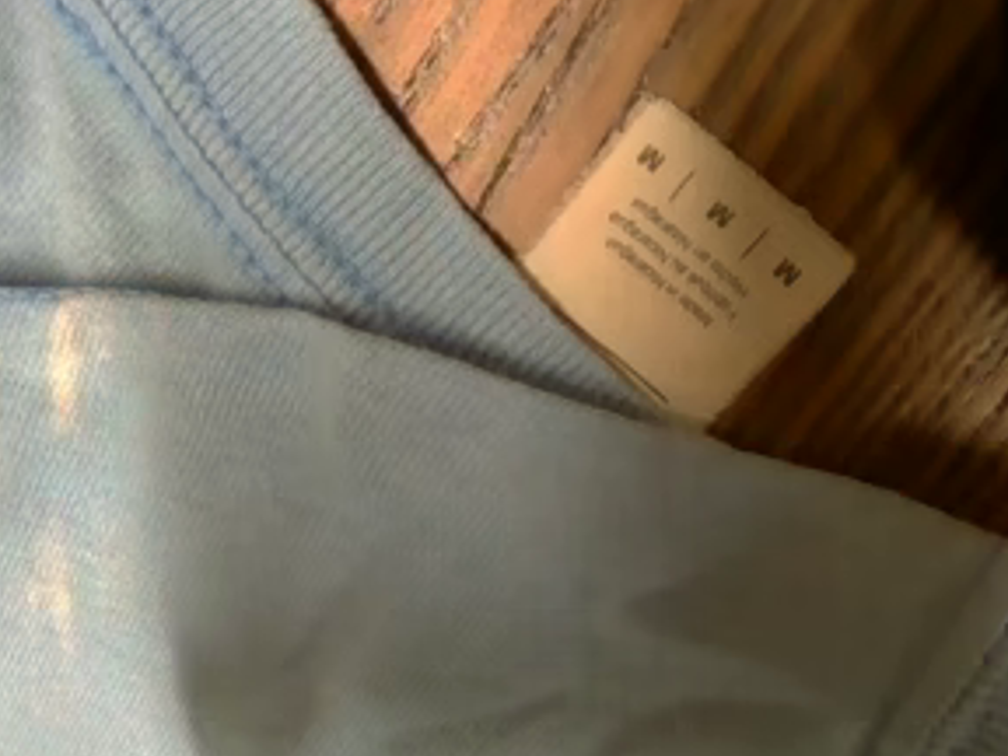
Which direction, left or right, would you tug the cloth @ (22, 460) to get it farther from the middle of the image? Answer: left
Which side of the image centre has room free of the cloth @ (22, 460), left or right? Answer: right
